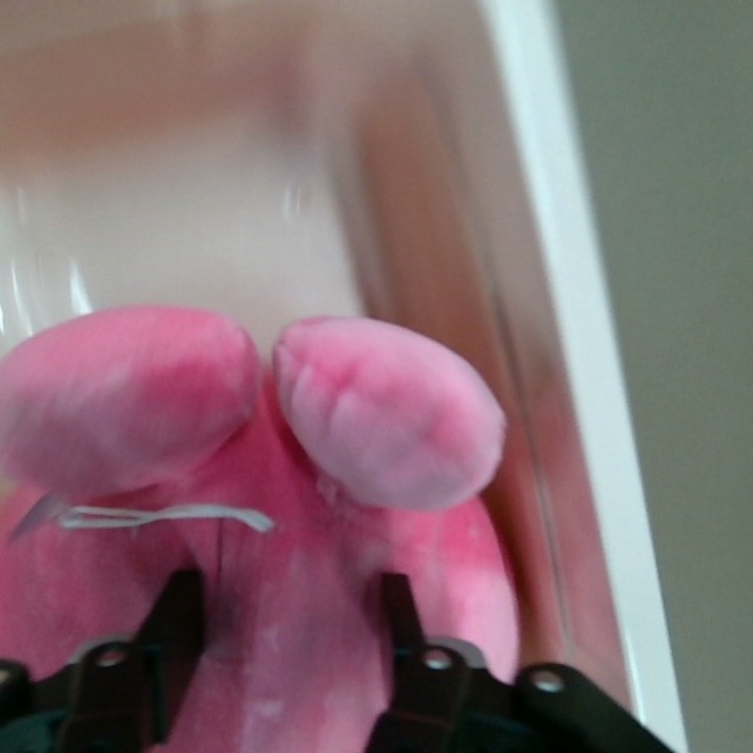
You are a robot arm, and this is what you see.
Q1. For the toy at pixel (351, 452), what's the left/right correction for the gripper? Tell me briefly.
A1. 14mm right, approximately.

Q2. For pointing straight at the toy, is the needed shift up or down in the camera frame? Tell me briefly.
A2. Up, toward the toy.

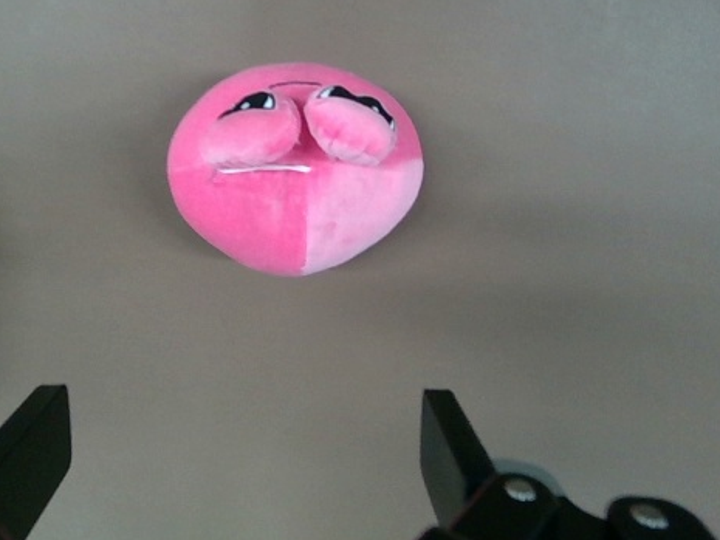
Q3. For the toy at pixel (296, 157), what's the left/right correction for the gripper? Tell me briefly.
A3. 16mm right, approximately.

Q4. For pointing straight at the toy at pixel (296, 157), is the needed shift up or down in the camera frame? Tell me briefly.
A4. Up, toward the toy at pixel (296, 157).

